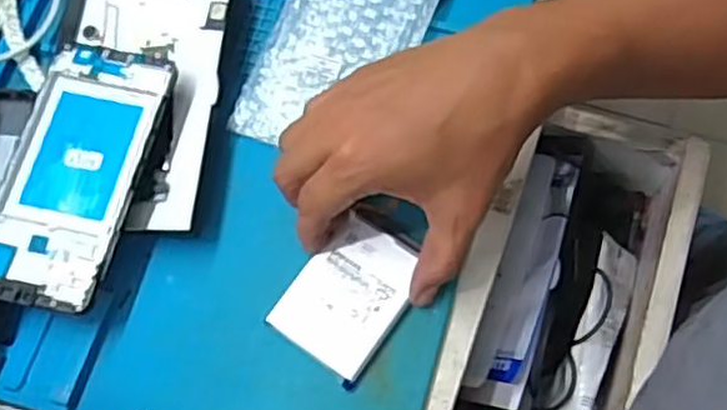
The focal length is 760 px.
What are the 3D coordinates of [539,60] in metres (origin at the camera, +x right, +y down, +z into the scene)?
(0.084, -0.069, 0.357)

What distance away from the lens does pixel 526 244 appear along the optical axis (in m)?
0.487

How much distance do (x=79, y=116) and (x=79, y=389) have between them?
15.7 cm

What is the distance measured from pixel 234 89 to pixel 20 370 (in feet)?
0.670

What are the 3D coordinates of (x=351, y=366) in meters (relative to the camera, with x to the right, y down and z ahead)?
(-0.006, 0.090, 0.419)

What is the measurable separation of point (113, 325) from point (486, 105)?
25.3 centimetres

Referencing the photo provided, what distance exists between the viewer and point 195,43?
0.489m

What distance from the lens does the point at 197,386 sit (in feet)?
1.404

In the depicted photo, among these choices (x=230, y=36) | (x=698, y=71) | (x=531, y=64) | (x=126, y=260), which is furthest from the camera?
(x=230, y=36)

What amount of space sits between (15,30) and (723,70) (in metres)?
0.436

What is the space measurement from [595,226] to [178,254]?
26.8 centimetres

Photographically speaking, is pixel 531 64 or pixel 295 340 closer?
pixel 531 64

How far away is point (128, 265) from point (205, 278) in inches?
1.84

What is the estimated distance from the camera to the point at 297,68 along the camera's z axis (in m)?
0.477

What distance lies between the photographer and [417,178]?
37.3 cm

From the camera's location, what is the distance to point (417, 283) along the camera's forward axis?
1.354ft

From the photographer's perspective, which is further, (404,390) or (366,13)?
(366,13)

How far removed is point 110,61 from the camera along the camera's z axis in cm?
47.1

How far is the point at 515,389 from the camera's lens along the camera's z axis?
447 millimetres

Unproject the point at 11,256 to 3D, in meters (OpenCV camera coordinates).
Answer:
(-0.194, 0.029, 0.438)

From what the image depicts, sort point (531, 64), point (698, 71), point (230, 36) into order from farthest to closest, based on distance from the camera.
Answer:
point (230, 36) → point (698, 71) → point (531, 64)

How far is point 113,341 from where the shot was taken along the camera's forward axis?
1.473 feet
